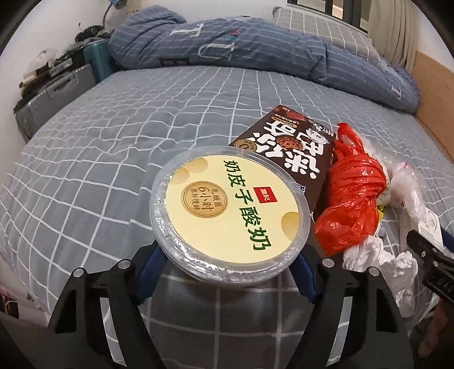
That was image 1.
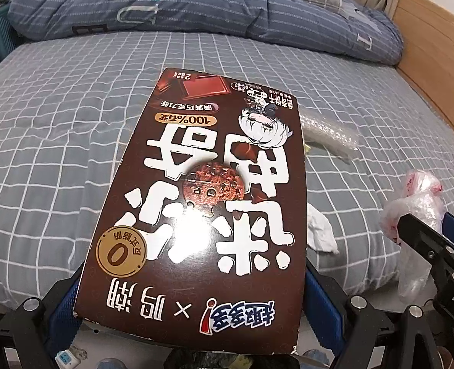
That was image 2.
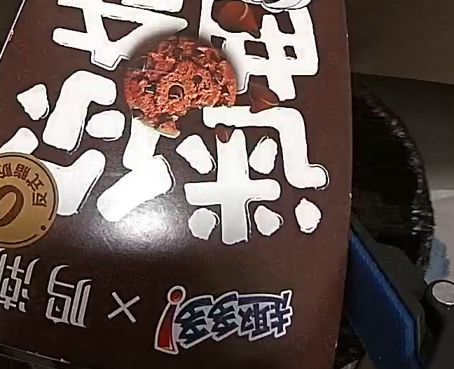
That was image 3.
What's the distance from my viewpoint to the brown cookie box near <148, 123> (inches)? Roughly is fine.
4 inches

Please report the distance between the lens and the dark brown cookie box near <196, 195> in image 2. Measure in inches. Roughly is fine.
4 inches

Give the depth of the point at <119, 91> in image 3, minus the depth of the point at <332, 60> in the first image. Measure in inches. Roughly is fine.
-15 inches

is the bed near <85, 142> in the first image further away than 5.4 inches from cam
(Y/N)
Y

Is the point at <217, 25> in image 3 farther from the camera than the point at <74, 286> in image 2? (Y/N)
Y

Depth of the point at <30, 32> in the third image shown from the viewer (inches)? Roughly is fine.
4 inches

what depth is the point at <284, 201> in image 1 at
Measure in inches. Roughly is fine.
4 inches

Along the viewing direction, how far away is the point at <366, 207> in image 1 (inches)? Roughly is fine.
4 inches

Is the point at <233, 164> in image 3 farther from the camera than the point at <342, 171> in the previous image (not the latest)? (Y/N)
N

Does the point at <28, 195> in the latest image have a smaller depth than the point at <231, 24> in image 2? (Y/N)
Y

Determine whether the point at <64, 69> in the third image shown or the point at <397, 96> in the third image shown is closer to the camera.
the point at <64, 69> in the third image shown

